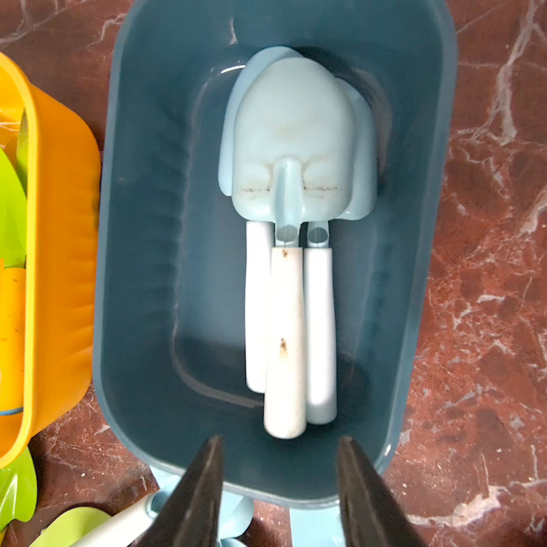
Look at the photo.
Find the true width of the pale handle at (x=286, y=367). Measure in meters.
Just about 0.020 m.
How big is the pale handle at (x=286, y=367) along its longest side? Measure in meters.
Approximately 0.102 m.
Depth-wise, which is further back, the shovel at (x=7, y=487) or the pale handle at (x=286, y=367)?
The more distant is the shovel.
